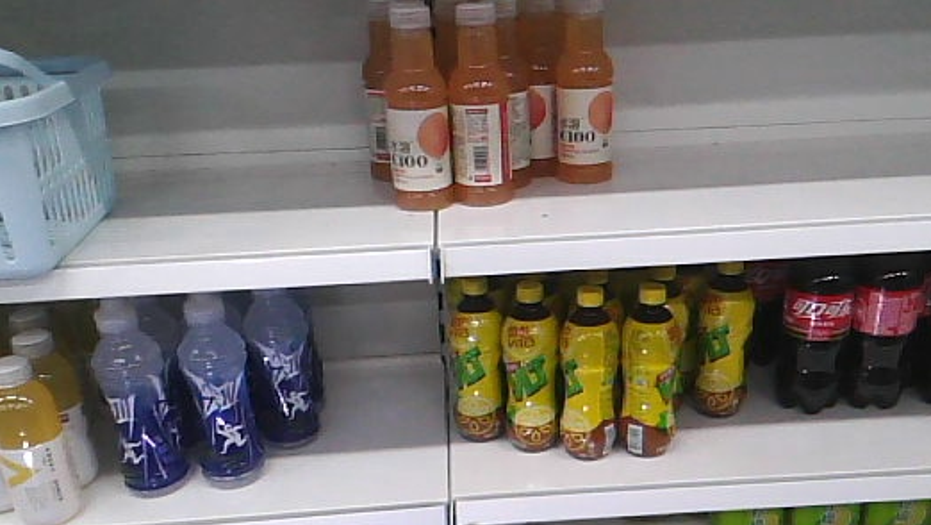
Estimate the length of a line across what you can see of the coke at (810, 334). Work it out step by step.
Actual size ≈ 7.0 cm
Opposite edges: (784, 331), (844, 338)
Size in the image = sqrt((844 - 784)^2 + (338 - 331)^2) = 60 px
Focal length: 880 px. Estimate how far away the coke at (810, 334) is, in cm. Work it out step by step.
Distance from the camera = focal length * actual size / size in the image = 880 * 7.0 / 60 = 102.7 cm
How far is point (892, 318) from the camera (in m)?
1.047
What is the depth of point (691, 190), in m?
0.964
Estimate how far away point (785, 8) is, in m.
1.093
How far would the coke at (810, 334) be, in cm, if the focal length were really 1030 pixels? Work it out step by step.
Distance from the camera = focal length * actual size / size in the image = 1030 * 7.0 / 60 = 120.2 cm
